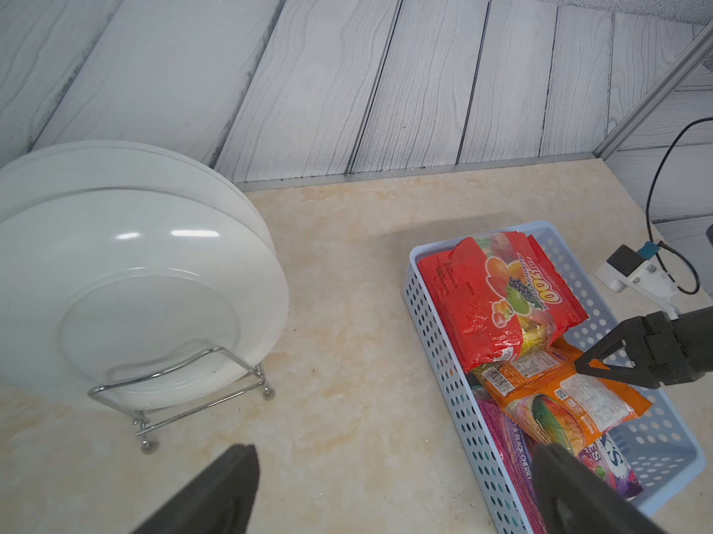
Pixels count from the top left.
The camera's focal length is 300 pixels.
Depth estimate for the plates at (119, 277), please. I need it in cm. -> 20.7
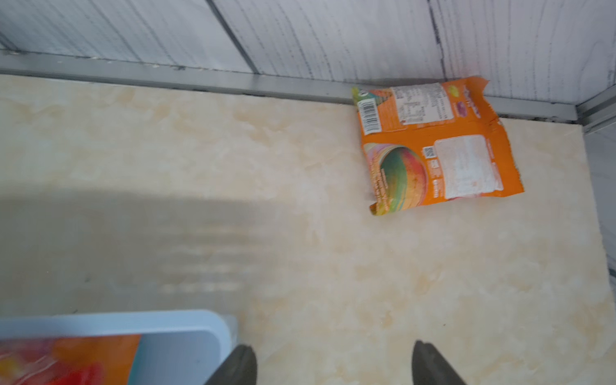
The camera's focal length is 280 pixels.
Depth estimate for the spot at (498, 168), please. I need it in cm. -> 27.4
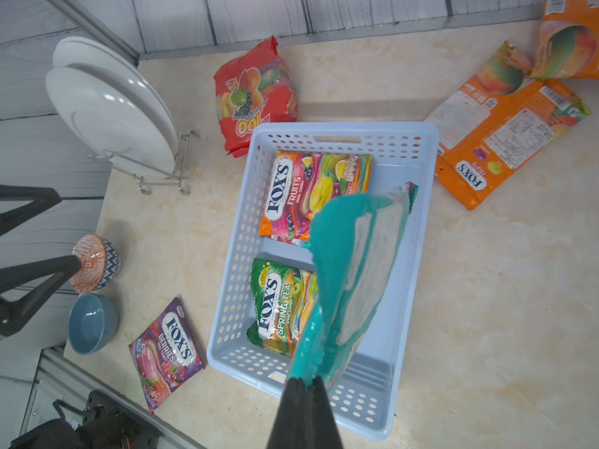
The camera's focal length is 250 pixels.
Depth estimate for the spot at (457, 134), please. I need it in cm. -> 34.1
